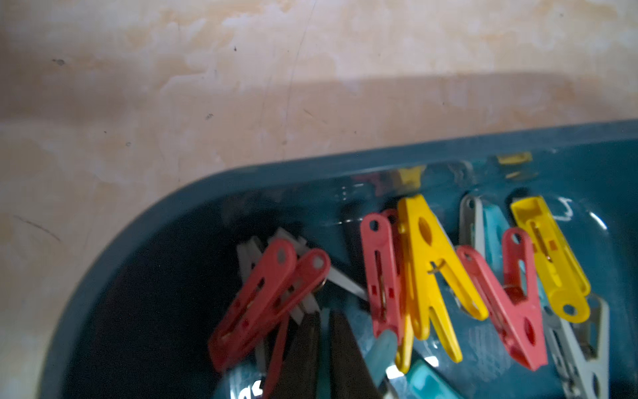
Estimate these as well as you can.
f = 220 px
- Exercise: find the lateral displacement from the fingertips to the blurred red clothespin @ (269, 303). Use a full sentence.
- To line the gripper up with the blurred red clothespin @ (269, 303), it needs to move 2 centimetres left.
